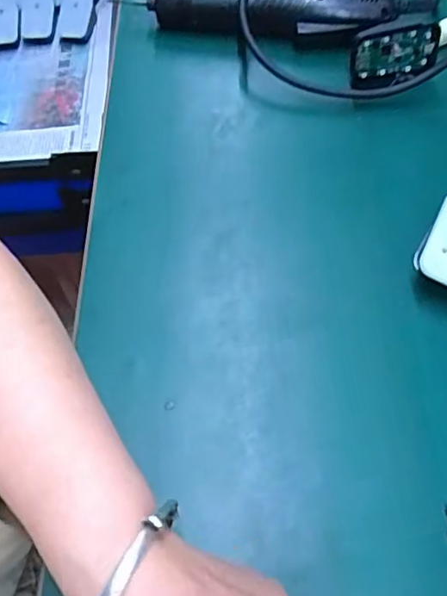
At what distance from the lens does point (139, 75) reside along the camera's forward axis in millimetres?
469

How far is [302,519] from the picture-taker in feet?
0.967

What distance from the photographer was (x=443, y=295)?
35.4 cm

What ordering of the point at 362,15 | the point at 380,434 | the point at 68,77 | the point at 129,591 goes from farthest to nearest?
1. the point at 68,77
2. the point at 362,15
3. the point at 380,434
4. the point at 129,591

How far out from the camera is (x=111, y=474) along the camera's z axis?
0.225m

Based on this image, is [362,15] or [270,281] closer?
[270,281]

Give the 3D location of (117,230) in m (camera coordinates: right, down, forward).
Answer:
(-0.072, -0.046, 0.390)

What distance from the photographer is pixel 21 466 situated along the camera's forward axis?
0.226 metres

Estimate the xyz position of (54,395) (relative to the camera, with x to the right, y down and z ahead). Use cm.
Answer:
(-6.8, 3.9, 23.6)

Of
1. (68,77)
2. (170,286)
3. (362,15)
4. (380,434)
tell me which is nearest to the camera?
(380,434)

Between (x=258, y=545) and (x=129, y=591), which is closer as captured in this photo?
(x=129, y=591)

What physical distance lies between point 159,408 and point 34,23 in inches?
26.30

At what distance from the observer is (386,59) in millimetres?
428

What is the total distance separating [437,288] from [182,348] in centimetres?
16.4

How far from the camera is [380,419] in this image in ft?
1.047

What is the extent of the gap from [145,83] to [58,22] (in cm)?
39.5

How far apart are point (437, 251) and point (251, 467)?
0.163m

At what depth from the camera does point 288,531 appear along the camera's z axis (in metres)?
0.292

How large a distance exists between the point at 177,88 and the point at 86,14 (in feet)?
1.317

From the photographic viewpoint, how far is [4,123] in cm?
71.5

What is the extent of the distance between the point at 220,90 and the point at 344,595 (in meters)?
0.349

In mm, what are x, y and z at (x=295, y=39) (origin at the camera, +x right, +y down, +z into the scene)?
(60, -213, 456)

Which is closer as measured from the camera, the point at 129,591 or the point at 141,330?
the point at 129,591
